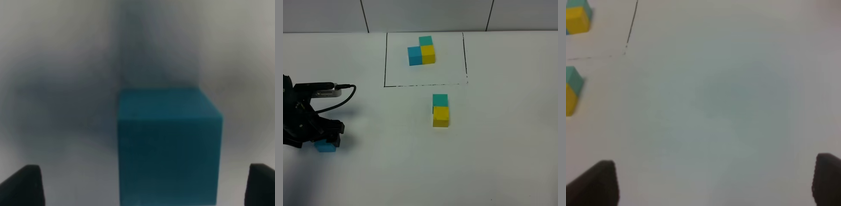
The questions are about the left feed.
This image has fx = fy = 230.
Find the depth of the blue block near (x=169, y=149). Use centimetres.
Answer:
about 11.7 cm
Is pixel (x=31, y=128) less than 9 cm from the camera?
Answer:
nope
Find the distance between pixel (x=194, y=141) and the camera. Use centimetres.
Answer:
about 11.7 cm
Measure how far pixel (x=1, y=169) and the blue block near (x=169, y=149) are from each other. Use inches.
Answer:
about 4.9 in
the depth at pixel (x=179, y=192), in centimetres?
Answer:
about 12.6 cm
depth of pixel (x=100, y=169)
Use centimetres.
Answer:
about 17.0 cm
